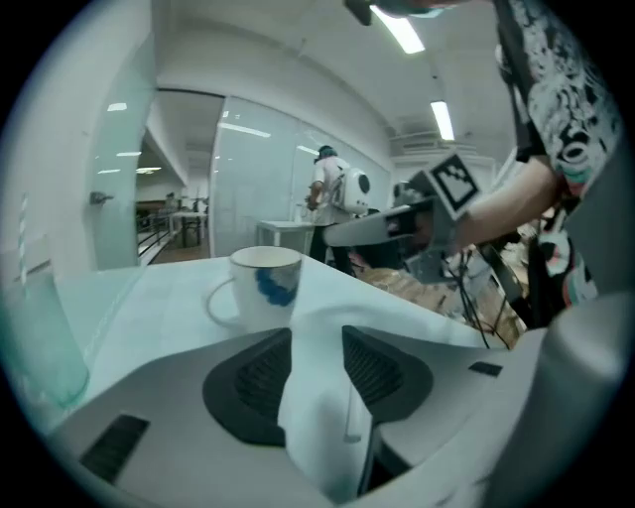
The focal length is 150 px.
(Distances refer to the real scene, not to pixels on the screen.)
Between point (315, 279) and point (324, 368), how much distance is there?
21.1cm

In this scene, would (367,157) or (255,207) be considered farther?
(367,157)

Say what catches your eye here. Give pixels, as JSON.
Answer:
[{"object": "glass", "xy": [40, 338]}, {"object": "thin striped stick", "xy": [22, 244]}]

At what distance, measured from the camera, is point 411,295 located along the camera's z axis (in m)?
1.71

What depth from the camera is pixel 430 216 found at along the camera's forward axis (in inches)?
5.11

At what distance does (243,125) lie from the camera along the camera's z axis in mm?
1351

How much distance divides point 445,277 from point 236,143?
2.08m

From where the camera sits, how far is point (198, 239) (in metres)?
2.92

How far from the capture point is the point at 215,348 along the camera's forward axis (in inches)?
5.01

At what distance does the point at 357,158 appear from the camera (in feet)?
9.04

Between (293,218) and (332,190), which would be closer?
(332,190)

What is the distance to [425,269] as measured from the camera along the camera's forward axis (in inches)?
5.89

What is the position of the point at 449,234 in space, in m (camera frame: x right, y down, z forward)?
(0.128, -0.017, 0.115)

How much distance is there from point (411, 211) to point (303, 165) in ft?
7.49

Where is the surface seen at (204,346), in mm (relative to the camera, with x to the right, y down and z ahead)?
(-122, 104, 126)

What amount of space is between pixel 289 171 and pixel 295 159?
0.694 ft

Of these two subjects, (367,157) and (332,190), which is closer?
(332,190)

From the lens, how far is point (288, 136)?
1741 millimetres
